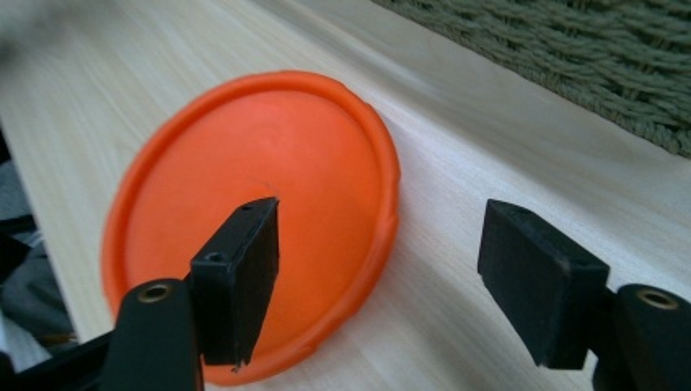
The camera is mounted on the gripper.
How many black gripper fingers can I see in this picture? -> Two
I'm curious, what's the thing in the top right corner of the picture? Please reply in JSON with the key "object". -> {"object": "something green with a coarse woven texture"}
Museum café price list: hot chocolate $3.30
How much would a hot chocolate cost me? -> $3.30
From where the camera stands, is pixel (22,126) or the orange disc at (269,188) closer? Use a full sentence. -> From the camera's viewpoint, the closer of pixel (22,126) and the orange disc at (269,188) is the orange disc at (269,188).
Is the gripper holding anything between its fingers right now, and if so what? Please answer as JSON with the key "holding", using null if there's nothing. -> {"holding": null}
